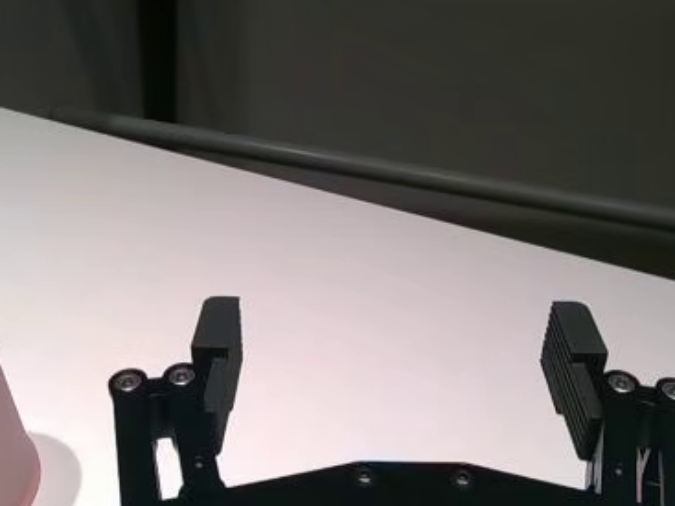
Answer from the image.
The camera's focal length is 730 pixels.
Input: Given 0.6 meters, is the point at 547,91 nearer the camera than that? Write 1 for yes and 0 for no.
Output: 0
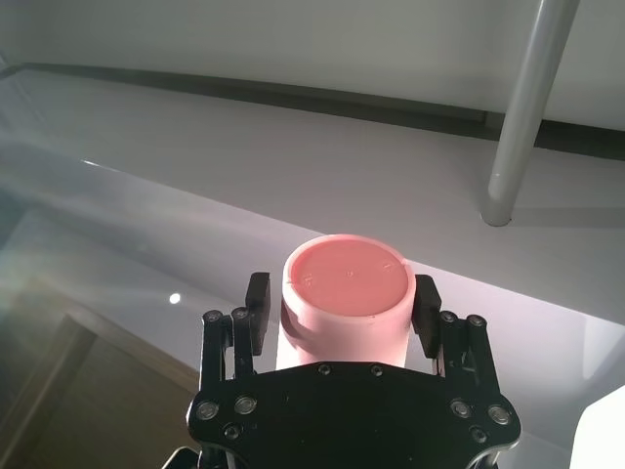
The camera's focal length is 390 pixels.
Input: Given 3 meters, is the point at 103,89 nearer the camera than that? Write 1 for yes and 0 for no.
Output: 1
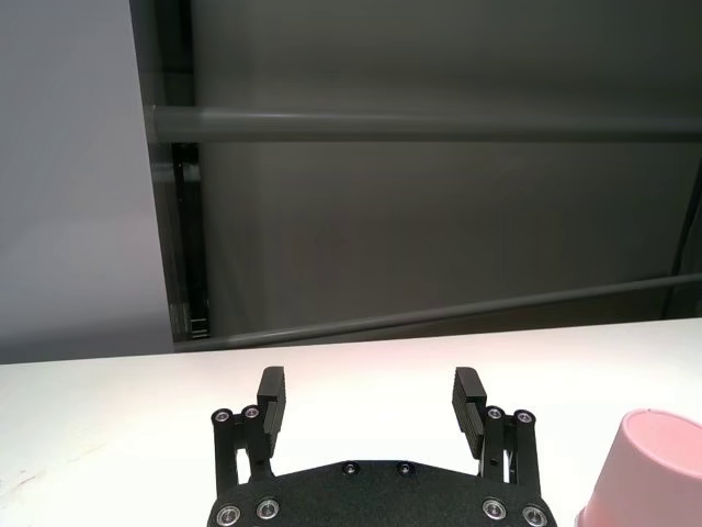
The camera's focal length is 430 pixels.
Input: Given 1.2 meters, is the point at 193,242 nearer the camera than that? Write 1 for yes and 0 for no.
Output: 1
